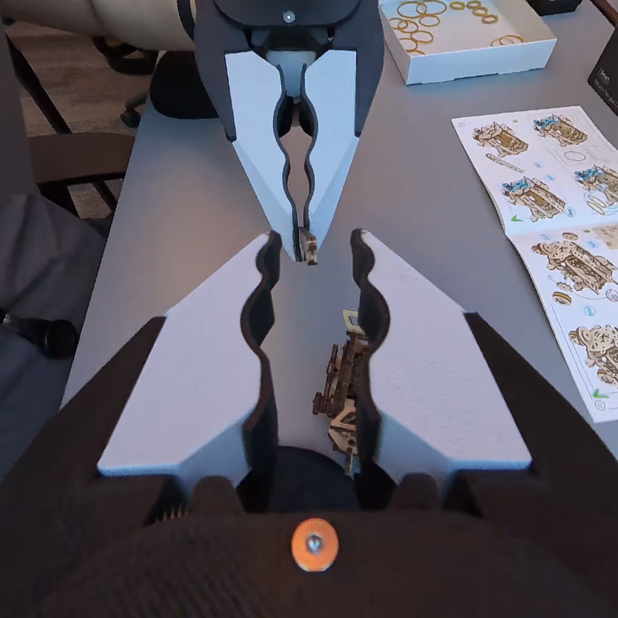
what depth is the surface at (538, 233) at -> Approximately 32.4 centimeters.
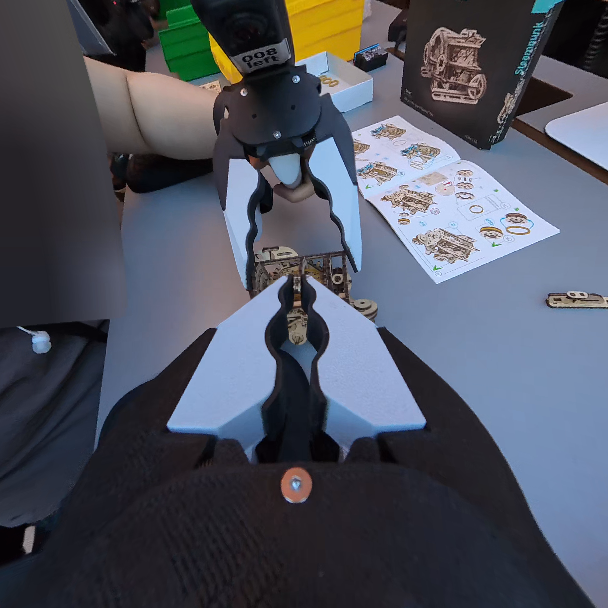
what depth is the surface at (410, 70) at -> Approximately 40.5 centimeters.
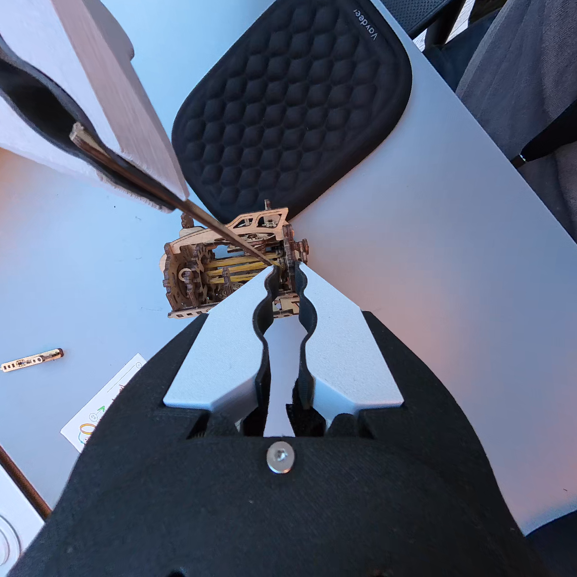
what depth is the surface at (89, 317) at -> Approximately 24.9 centimeters.
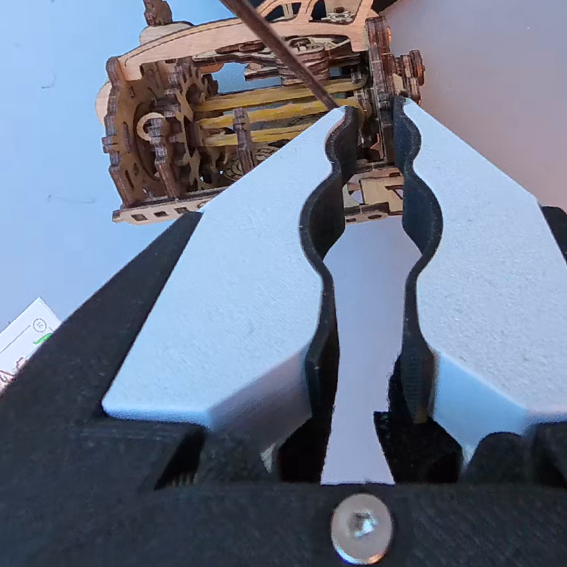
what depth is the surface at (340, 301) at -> Approximately 22.9 centimeters.
